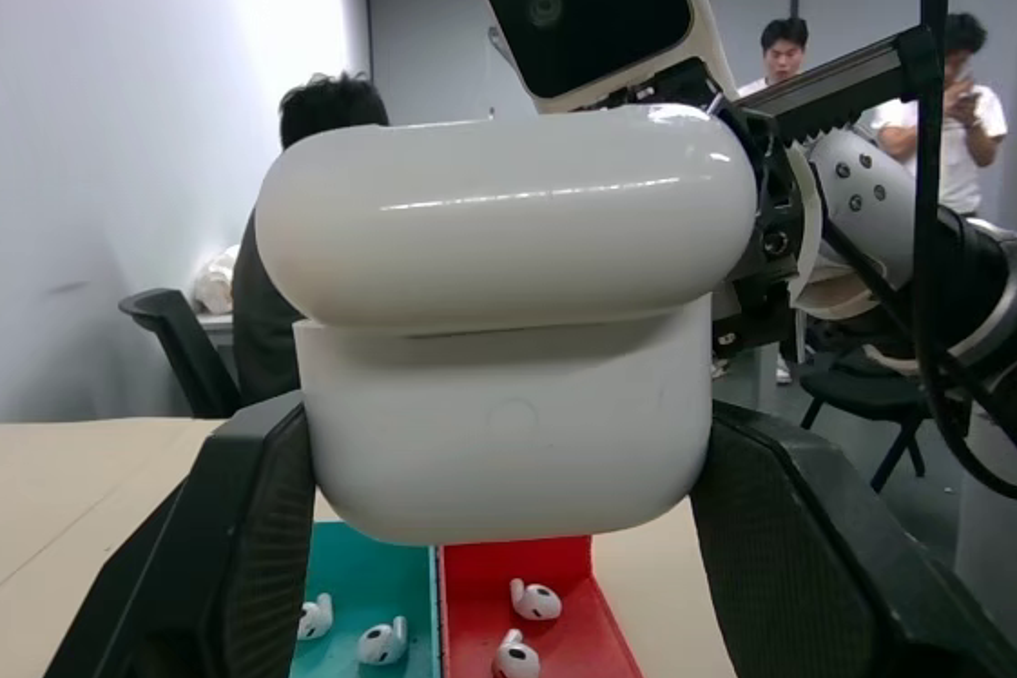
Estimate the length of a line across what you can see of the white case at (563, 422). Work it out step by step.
Physical span ≈ 5.0 cm
Endpoints: (310, 436), (707, 415)
Span in pixels = √((707 - 310)² + (436 - 415)²) = 398 px
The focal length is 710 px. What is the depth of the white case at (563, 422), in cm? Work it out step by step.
Distance = focal length · physical span / span in pixels = 710 · 5.0 / 398 = 8.9 cm
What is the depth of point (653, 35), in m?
0.156
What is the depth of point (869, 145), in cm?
24.3
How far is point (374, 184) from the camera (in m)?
0.073
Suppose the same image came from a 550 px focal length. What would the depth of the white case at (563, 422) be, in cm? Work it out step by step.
Distance = focal length · physical span / span in pixels = 550 · 5.0 / 398 = 6.9 cm
